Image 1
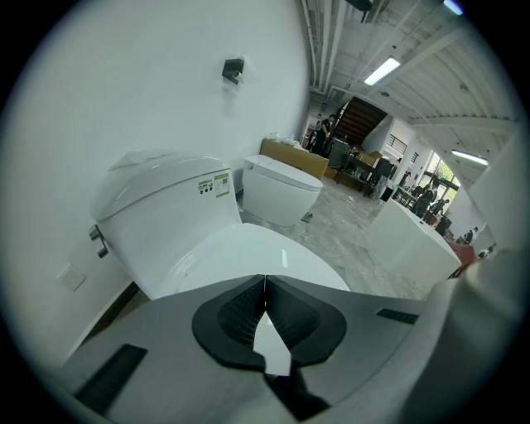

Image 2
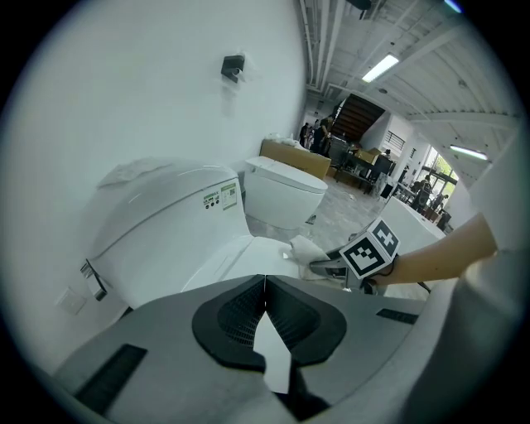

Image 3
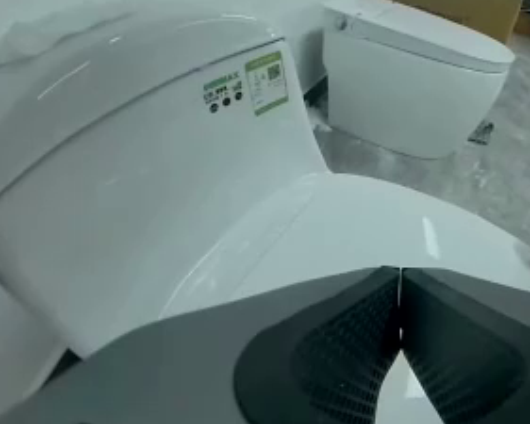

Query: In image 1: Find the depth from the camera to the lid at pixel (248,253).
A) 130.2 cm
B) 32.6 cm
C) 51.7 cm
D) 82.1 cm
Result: B
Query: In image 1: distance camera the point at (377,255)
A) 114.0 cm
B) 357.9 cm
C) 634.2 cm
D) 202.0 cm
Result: A
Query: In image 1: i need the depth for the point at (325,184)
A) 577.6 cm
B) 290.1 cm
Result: B
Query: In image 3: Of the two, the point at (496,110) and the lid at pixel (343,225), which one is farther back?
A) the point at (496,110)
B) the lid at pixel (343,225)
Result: A
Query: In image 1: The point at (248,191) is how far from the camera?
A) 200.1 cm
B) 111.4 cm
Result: B
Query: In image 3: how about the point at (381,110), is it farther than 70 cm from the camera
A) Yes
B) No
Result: A
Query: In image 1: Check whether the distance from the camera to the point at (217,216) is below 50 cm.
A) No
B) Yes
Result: B
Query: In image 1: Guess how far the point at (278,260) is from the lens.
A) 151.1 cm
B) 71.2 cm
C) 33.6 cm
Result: C
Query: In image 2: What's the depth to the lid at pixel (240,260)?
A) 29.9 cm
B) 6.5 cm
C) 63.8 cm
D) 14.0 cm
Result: A
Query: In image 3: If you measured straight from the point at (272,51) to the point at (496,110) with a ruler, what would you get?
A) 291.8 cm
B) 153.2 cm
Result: B
